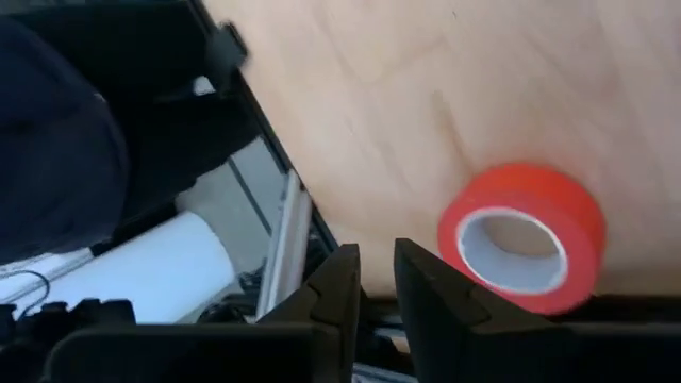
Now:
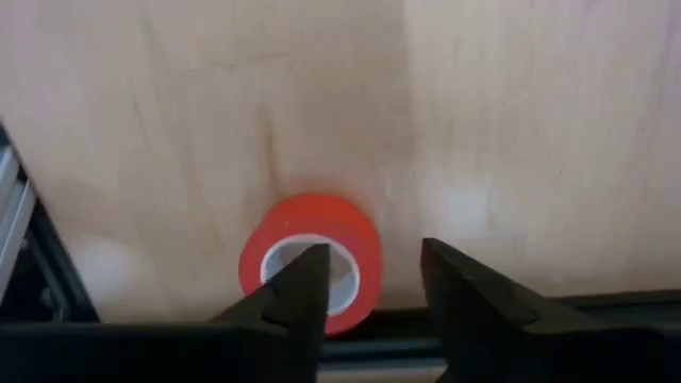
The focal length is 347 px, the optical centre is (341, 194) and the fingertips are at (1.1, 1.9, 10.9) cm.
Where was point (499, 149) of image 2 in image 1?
out of view
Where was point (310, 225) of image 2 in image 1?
[499, 197]
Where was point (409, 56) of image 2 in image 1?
out of view
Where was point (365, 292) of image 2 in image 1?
[574, 269]
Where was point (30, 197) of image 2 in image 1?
[308, 201]
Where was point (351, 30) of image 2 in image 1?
out of view
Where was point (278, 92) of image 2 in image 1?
[445, 76]
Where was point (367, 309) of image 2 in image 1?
[581, 289]
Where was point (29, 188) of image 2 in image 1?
[307, 195]
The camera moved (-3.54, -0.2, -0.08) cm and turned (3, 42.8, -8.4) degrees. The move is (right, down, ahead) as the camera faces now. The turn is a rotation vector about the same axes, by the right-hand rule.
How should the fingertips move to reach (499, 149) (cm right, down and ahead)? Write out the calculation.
Same point in image 1: out of view, so can't triangulate
Estimated depth ≈ 14.4 cm
Right of the camera = (x − centre x) × depth ÷ focal length = (499 − 341) × 14.4 ÷ 347 = 6.6 cm
Down from the camera = (y − centre y) × depth ÷ focal length = (149 − 194) × 14.4 ÷ 347 = -1.9 cm
From the fingertips = (right, down, depth) − fingertips = (6.6, -1.9, 14.4) − (1.1, 1.9, 10.9) = (5.5, -3.8, 3.5) cm
Is that point where the fingertips would close? no
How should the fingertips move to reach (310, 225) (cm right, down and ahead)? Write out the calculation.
Same point in image 1: (499, 197)
Lens distortion: small
Without the rotation = (499, 197) rotated by (-3, -42.8, 8.4) degrees = (224, 218)
Parallax in x = 224 − 310 = -86 px
Pixels from centre = 224 − 341 = -117 px
Depth = (focal length × move right − pixels from centre × move ahead) ÷ parallax = (347 × (-3.54) − (-117) × (-0.08)) ÷ (-86) = (-1228.38 − 9.36) ÷ (-86) = -1237.74 ÷ (-86) = 14.4 cm
Right of the camera = (x − centre x) × depth ÷ focal length = (310 − 341) × 14.4 ÷ 347 = -1.3 cm
Down from the camera = (y − centre y) × depth ÷ focal length = (225 − 194) × 14.4 ÷ 347 = 1.3 cm
From the fingertips = (right, down, depth) − fingertips = (-1.3, 1.3, 14.4) − (1.1, 1.9, 10.9) = (-2.4, -0.6, 3.5) cm
Is that point where the fingertips would close? no
